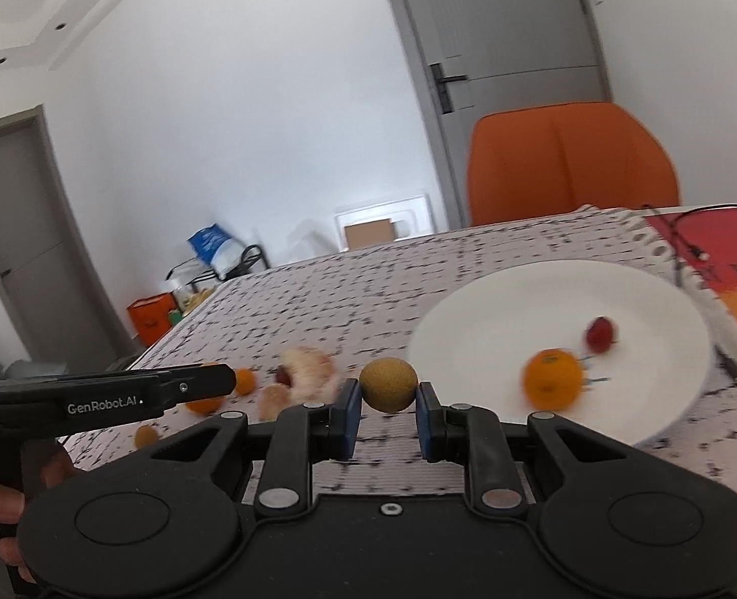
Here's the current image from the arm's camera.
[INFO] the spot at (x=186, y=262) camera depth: 2.1m
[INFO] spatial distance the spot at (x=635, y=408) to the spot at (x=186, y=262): 2.3m
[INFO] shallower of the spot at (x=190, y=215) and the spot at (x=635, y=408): the spot at (x=635, y=408)
